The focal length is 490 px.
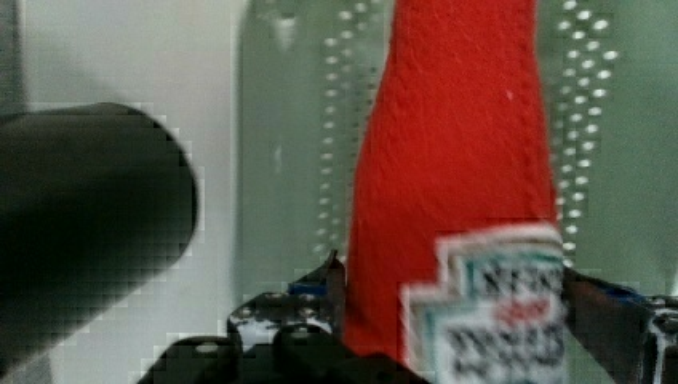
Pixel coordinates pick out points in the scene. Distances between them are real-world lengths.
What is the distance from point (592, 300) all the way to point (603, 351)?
1.4cm

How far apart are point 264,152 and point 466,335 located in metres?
0.124

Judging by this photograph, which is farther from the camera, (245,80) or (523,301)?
(245,80)

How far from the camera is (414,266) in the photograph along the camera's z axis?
0.511 feet

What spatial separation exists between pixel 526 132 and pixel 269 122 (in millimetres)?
116

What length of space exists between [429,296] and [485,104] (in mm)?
64

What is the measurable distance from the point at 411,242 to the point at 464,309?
0.026 metres

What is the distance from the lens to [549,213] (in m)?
0.155

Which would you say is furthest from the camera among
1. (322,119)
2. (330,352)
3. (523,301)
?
(322,119)

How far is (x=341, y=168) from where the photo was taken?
8.90 inches

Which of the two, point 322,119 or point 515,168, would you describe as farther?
point 322,119

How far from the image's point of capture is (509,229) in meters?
0.153

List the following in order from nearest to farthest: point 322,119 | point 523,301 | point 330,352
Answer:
point 330,352 → point 523,301 → point 322,119

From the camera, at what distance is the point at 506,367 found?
0.493 ft

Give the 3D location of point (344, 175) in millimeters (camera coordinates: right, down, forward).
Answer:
(-1, -5, 226)

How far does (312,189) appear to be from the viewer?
0.752ft

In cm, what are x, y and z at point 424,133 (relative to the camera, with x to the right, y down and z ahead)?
(2.5, -1.7, 15.9)

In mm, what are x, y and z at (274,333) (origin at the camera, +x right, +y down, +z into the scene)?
(-16, 33, 111)

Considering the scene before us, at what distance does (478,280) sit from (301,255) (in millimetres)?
103

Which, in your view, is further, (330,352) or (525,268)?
(525,268)

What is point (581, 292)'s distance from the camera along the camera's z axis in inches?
5.76

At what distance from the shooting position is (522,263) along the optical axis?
151 mm

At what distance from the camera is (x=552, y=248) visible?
0.498 ft
